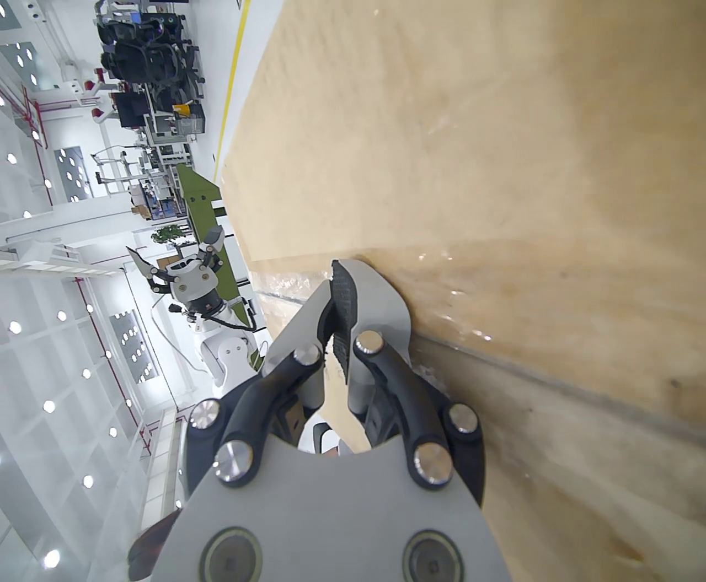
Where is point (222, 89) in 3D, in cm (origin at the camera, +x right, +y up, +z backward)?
(-127.5, 204.1, -271.7)

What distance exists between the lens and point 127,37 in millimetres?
2798

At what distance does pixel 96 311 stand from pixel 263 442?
7.66 meters

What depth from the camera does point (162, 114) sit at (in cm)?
359.6

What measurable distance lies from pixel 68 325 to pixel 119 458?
286.2 centimetres

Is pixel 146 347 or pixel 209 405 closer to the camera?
pixel 209 405

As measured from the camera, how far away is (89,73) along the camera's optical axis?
13.136ft

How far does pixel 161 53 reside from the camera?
3044mm

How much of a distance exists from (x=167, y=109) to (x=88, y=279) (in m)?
4.48

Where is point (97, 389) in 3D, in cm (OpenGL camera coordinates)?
(-499.1, -226.6, -510.1)

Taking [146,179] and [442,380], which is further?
[146,179]

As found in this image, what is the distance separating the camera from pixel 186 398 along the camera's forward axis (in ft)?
19.35

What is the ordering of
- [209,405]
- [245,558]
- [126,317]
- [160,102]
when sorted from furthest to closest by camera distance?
[126,317] > [160,102] > [209,405] > [245,558]

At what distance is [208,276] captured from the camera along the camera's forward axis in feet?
1.46

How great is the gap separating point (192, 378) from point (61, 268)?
3348mm

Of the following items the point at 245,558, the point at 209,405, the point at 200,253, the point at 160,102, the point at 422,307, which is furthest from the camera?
the point at 160,102

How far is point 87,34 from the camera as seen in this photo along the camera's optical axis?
355.6cm

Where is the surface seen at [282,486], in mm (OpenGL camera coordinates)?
(-12, -43, -53)

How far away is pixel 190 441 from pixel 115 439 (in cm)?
731.4

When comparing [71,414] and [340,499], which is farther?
[71,414]

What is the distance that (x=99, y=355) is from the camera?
17.884 ft

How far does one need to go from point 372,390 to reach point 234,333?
443 millimetres

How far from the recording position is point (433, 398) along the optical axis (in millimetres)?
78
